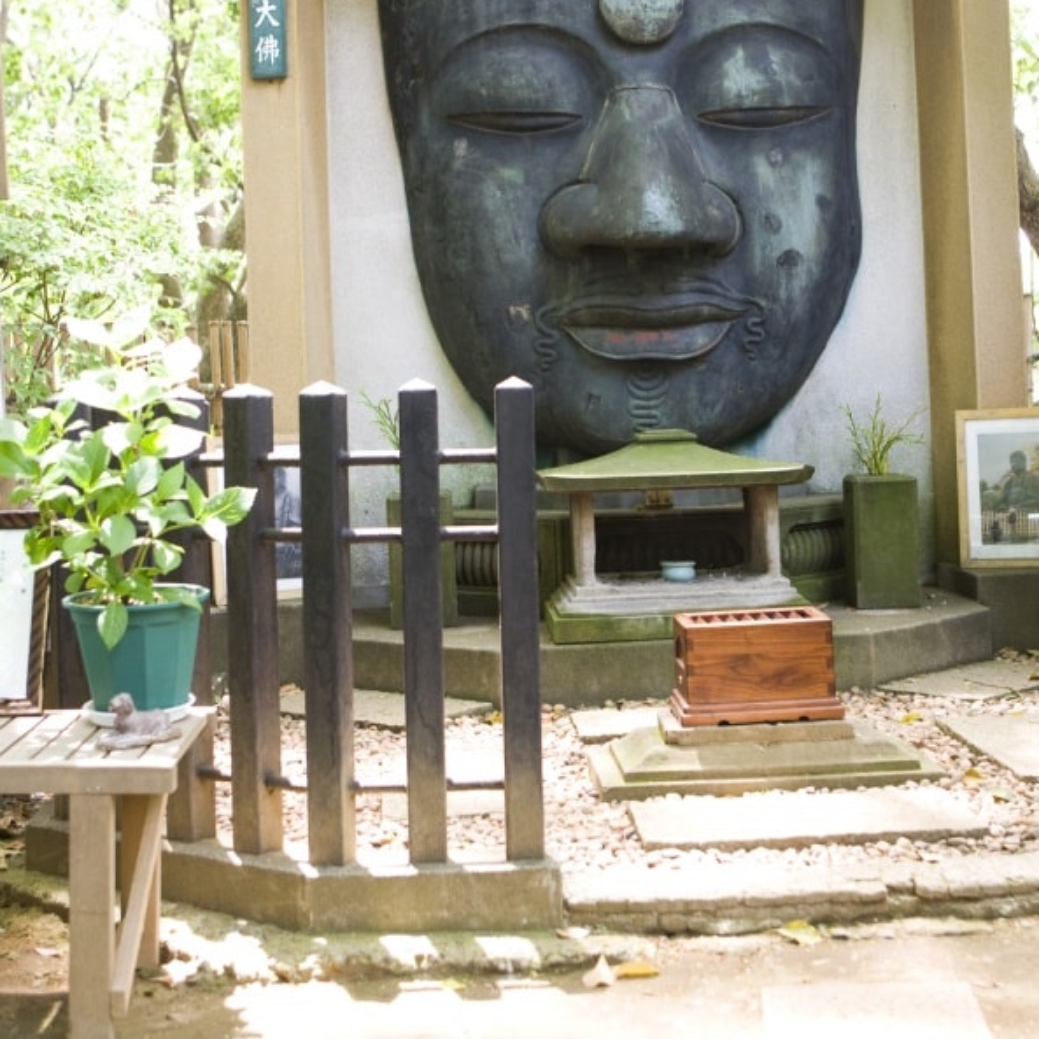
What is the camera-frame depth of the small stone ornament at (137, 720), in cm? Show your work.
Opposite edges: (109, 707), (188, 707)
True size across the view: about 16.5 cm
Size in the image = 188 - 109 = 79 px
Focal length: about 1620 px
Depth = focal length * true size / size in the image = 1620 * 16.5 / 79 = 338.4 cm
